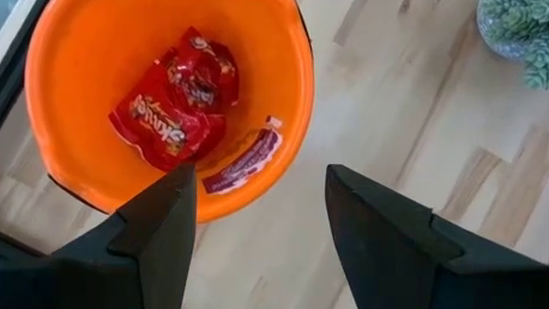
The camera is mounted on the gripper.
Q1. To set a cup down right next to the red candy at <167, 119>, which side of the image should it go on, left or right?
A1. left

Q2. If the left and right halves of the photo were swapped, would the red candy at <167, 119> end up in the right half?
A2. yes

